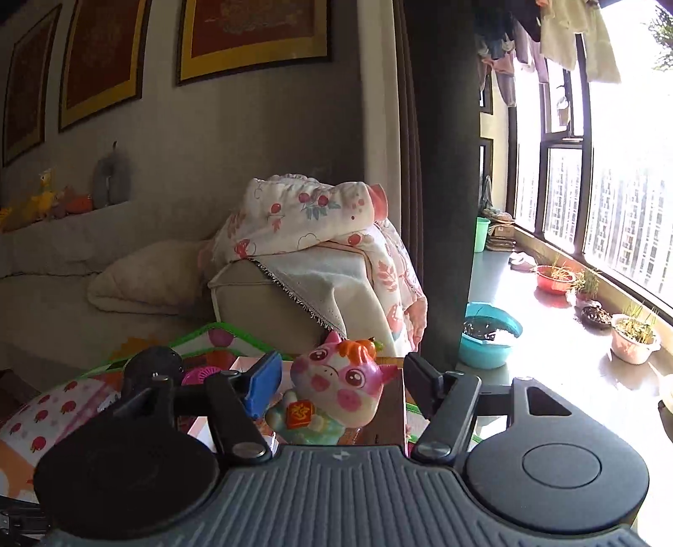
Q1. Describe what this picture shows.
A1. A black gripper faces a pink animal-shaped toy in a dim living room with a couch, next to a bright balcony with plants and laundry.

Q2. Check if the floral blanket at pixel (311, 222) is closer to camera than the spot at (450, 333). Yes or no?
A2. yes

Q3. what depth is the spot at (128, 106) at
I need it in m.
A3. 1.100 m

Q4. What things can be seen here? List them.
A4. A couch with a blanket and a pillow, framed pictures, a pink toy figure, a teal basin, potted plants, hanging clothes, windows and a black gripper are in view.

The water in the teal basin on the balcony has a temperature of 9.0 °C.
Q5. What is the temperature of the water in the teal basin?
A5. The water in the teal basin is at 9.0 °C.

